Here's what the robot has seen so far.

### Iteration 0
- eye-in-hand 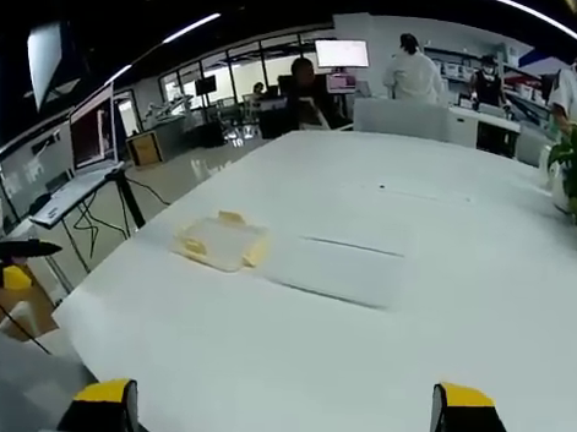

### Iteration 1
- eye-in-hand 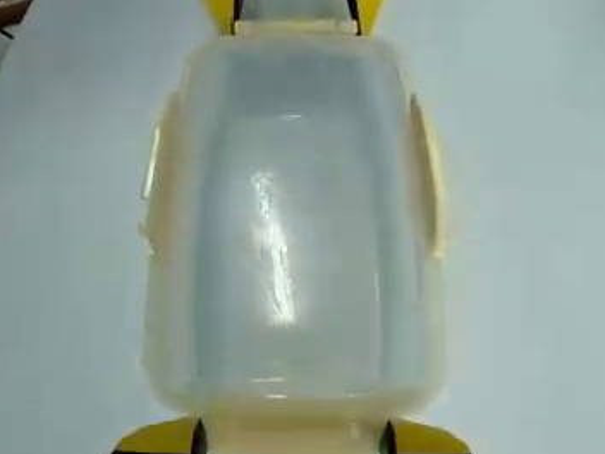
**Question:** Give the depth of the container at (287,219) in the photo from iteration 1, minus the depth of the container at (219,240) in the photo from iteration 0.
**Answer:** -24.2 centimeters

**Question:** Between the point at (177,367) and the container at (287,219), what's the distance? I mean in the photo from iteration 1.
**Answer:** About 9.6 centimeters

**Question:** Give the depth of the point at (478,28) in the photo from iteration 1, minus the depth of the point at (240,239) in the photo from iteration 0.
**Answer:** -15.0 centimeters

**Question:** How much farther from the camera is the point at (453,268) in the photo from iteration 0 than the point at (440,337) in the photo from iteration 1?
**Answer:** 12.7 centimeters

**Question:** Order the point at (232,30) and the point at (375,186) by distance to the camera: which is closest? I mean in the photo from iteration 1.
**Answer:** The point at (232,30)

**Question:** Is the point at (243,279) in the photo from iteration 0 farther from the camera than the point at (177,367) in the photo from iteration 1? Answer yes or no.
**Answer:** Yes

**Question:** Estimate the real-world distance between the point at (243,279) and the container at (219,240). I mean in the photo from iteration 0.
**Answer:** About 10.7 centimeters

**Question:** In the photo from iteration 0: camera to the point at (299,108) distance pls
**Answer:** About 201.8 centimeters

